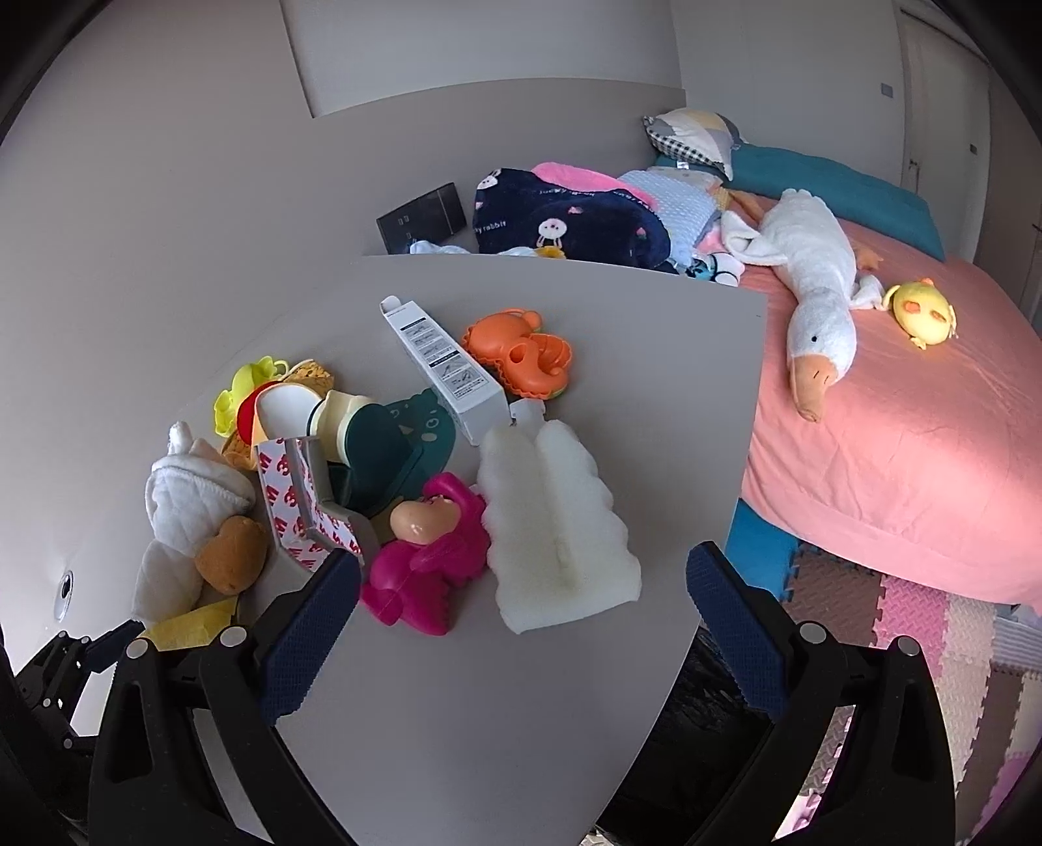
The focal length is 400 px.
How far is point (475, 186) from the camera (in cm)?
61.2
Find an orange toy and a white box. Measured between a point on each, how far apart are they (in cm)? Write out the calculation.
Orange toy: pixel (508, 341), depth: about 22.7 cm
White box: pixel (475, 401), depth: about 19.6 cm
Offset across the image: about 4.0 cm
Depth offset = 22.7 - 19.6 = 3.1 cm
Distance = sqrt(offset across the image^2 + depth offset^2) = sqrt(4.0^2 + 3.1^2) = 5.1 cm
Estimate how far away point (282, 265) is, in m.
0.389
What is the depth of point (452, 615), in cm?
15.1
